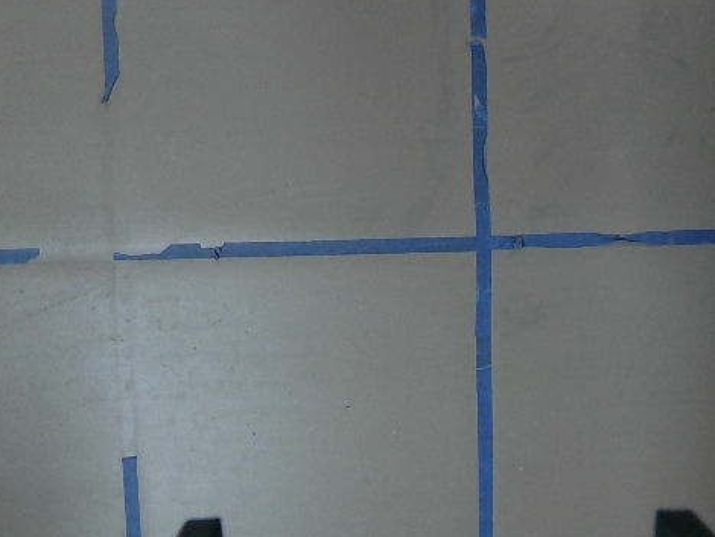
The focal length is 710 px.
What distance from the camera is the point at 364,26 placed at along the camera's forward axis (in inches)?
18.32

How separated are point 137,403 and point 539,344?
0.279 metres

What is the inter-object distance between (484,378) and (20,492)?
0.335 m

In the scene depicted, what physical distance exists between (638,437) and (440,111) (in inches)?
10.14

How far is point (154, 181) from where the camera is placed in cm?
48.2

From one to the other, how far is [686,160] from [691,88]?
46 millimetres

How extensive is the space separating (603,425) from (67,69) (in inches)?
17.03

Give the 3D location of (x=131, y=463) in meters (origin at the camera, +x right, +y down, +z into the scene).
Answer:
(-0.157, 0.136, 0.498)

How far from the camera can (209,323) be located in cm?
48.7

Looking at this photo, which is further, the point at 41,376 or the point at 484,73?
the point at 41,376

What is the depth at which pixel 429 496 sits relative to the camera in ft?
1.596

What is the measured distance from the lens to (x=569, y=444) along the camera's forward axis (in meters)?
0.478

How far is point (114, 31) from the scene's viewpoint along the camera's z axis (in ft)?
1.561

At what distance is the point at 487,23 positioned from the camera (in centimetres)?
46.0

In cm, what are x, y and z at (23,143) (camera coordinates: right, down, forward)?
(-22.5, -8.4, 48.5)

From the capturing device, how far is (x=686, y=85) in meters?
0.455

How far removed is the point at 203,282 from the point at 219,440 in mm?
110

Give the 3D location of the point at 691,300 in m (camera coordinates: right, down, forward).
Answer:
(0.223, 0.021, 0.465)

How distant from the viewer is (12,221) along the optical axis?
1.608 feet
